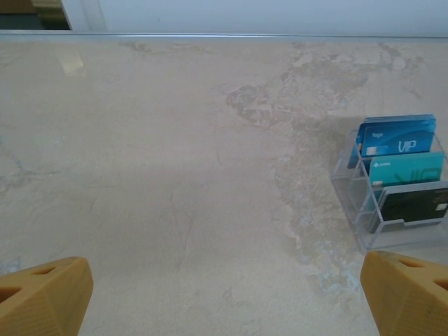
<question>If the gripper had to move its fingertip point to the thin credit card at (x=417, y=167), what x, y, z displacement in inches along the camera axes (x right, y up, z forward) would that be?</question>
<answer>[8.2, 1.3, 7.6]</answer>
